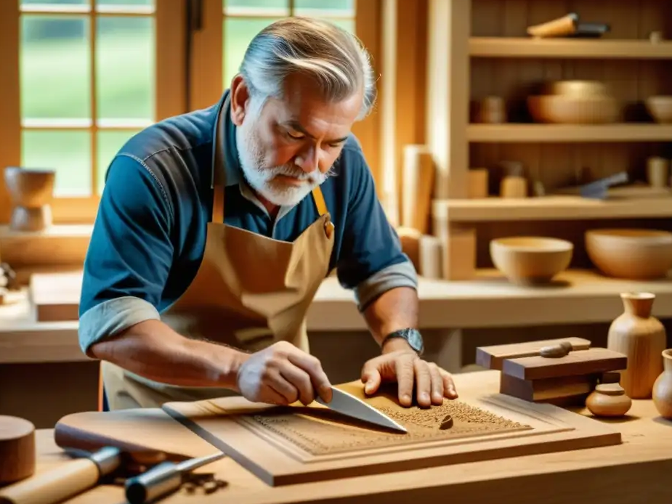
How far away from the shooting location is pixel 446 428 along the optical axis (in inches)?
84.6

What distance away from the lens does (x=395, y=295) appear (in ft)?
9.52

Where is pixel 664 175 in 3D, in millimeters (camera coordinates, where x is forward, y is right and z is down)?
(4431, 1363, -318)

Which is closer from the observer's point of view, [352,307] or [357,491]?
[357,491]

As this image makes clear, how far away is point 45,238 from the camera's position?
13.3ft

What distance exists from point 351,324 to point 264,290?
41.4 inches

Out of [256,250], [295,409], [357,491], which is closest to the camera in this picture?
[357,491]

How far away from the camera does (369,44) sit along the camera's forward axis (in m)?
4.41

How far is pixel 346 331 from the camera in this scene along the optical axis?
3932 millimetres

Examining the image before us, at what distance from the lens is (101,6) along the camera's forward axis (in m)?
4.14

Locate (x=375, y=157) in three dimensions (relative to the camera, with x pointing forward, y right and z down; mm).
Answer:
(4479, 165, -396)

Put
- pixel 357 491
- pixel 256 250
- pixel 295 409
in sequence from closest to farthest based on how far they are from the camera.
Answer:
pixel 357 491 < pixel 295 409 < pixel 256 250

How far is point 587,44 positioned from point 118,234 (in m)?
2.46

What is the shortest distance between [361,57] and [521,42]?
1801mm

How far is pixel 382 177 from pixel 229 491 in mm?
2738

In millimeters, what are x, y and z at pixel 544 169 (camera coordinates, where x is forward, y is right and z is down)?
(4446, 869, -344)

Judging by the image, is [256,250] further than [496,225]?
No

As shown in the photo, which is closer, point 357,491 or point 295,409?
point 357,491

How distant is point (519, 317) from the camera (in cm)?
388

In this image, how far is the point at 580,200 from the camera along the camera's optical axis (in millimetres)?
4249

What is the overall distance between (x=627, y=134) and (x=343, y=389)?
2324 mm

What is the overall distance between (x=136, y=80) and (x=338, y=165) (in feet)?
5.40

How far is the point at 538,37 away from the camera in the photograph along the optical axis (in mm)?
4243
